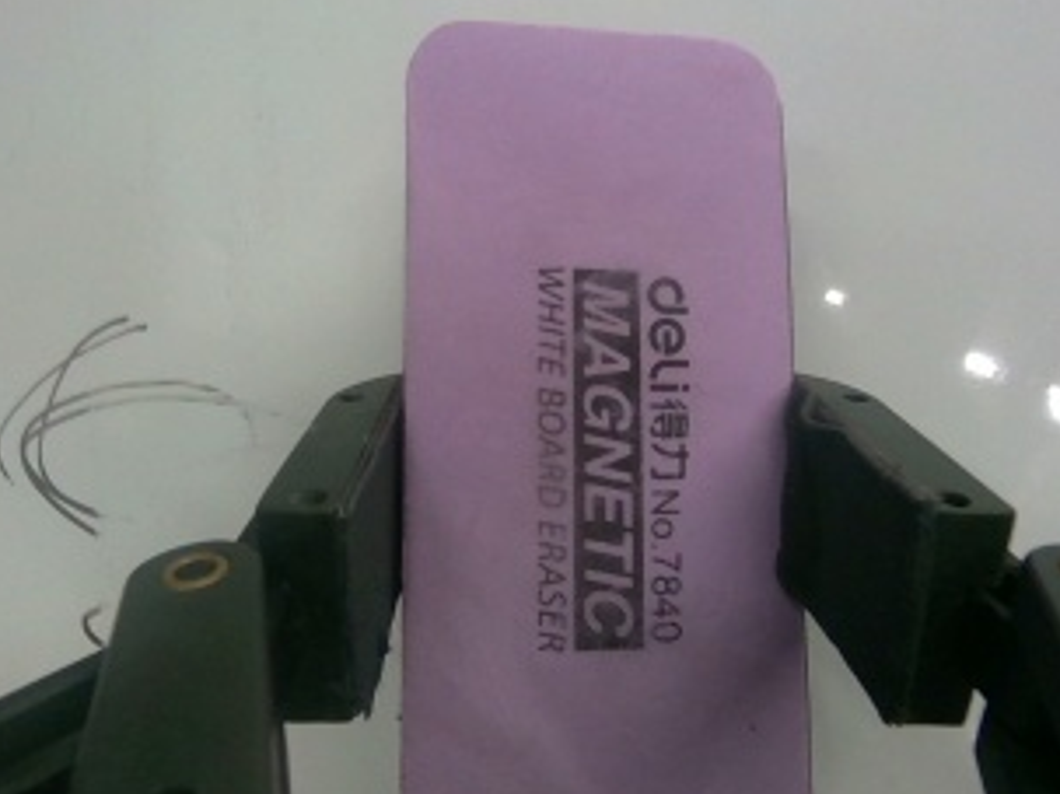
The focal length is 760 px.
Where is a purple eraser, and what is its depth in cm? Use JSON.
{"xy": [606, 648], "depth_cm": 8.5}
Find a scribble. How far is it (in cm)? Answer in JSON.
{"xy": [169, 390], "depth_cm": 15.2}
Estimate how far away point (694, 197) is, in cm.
9.0
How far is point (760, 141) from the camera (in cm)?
9.1
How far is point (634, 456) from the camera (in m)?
0.087
